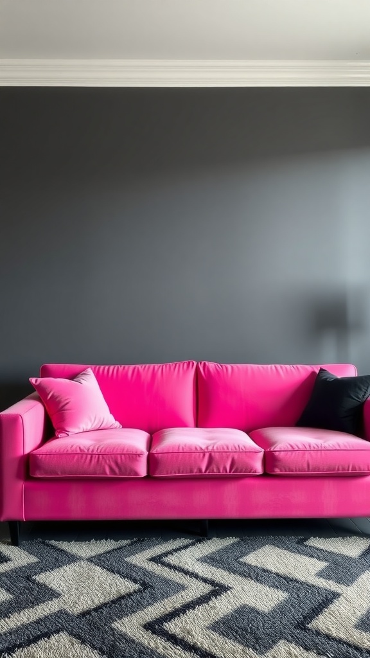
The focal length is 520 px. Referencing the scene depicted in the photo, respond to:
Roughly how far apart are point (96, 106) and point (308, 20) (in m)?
1.52

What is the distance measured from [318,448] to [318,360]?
4.18ft

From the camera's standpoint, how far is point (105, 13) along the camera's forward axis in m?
3.21

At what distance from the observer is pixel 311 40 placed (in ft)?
11.5

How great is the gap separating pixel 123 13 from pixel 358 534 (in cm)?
328

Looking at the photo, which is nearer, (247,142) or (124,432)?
(124,432)

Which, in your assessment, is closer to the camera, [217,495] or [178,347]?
[217,495]

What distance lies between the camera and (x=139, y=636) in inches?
65.6

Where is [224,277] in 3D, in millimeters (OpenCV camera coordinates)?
(282, -364, 3713)

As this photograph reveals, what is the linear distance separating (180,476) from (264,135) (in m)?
2.54

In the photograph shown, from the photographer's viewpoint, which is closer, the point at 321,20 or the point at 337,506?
the point at 337,506

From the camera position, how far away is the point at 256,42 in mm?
3512

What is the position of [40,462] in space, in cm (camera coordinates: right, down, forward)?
(-68, 63, 245)

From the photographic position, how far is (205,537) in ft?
8.39

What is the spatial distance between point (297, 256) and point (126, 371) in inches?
58.2

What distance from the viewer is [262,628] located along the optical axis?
5.63ft

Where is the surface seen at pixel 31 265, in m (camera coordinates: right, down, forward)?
(-1.08, -0.45, 3.66)

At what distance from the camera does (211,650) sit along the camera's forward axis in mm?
1588

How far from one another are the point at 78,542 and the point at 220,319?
1.80m

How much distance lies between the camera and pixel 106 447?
8.20 ft

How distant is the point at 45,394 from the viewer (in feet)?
9.43
